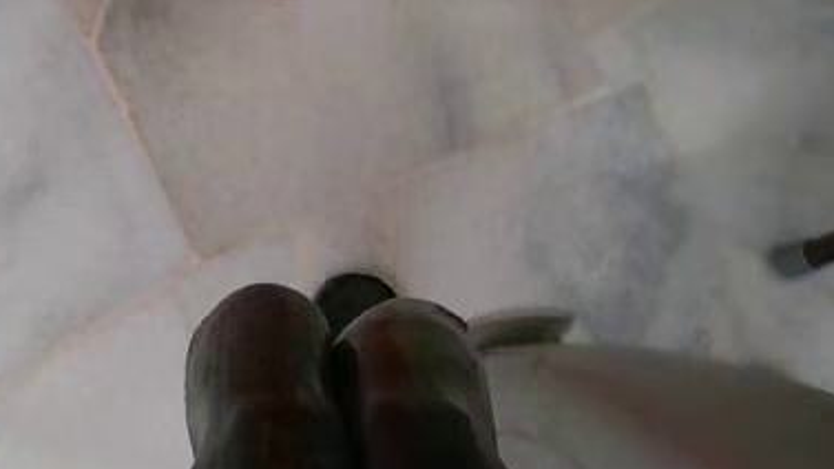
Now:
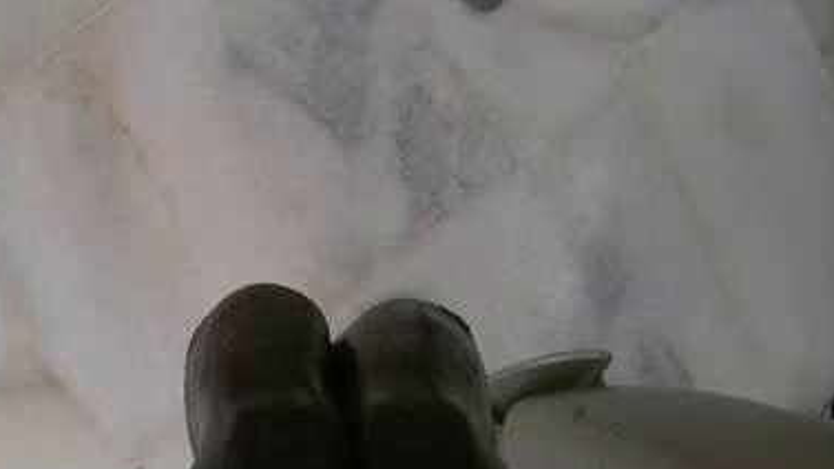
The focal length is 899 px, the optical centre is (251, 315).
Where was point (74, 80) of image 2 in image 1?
[364, 235]
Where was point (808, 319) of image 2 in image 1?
out of view
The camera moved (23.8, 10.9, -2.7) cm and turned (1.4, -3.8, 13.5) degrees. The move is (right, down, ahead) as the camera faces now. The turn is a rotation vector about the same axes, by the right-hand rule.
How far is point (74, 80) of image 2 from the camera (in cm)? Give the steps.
Match in image 1: (364, 235)
Lens distortion: small
Corrected for the turn = (364, 235) rotated by (-1.4, 3.8, -13.5) degrees = (405, 225)
Disparity in x = 405 - 74 = 331 px
Pixels from centre = 405 - 251 = 154 px
Depth = (focal length * move right - pixels from centre * move ahead) / disparity = (899 * 23.8 - 154 * (-2.7)) / 331 = (21396.2 - (-415.8)) / 331 = 21812 / 331 = 65.9 cm
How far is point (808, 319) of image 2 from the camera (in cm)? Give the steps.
Match in image 1: out of view, so can't triangulate
Estimated depth ≈ 62.5 cm
